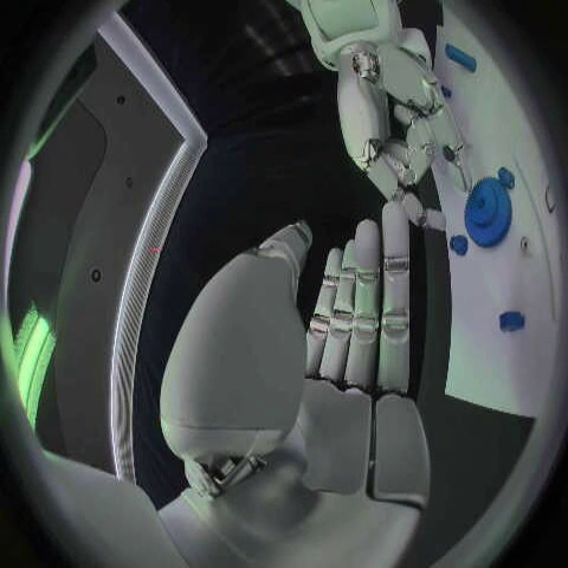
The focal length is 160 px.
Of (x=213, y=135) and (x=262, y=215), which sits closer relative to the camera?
(x=262, y=215)

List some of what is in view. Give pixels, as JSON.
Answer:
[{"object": "gear", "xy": [486, 210]}]

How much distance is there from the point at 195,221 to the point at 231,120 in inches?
34.63

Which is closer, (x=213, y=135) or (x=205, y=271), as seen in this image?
(x=205, y=271)

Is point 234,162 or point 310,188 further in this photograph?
point 234,162

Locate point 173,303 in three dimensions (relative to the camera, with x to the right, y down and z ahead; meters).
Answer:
(-0.708, 0.098, 0.852)

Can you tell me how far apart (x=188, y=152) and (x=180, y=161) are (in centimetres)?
12.0

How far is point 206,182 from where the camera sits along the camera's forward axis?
1048 mm

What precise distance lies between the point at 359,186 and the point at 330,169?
0.17 m

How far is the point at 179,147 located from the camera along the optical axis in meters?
1.04

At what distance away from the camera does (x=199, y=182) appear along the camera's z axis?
108.8 centimetres

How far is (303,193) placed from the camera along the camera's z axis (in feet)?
2.41

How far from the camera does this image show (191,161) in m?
1.15

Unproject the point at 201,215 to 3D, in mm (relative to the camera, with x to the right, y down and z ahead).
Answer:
(-570, -366, 954)

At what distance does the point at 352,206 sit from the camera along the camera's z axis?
0.63m

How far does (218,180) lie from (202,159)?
481 mm

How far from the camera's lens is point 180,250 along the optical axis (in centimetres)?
94.4

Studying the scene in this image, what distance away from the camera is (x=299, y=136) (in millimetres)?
852
